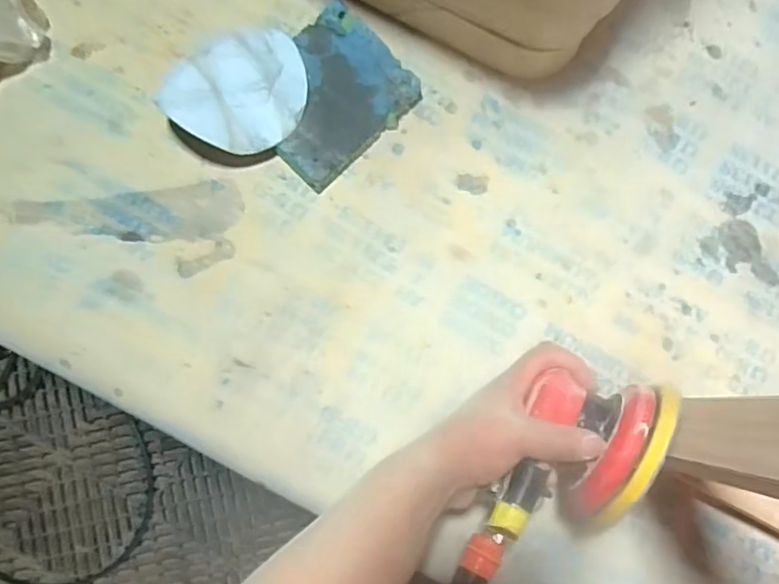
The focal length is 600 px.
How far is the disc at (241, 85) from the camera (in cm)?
46.5
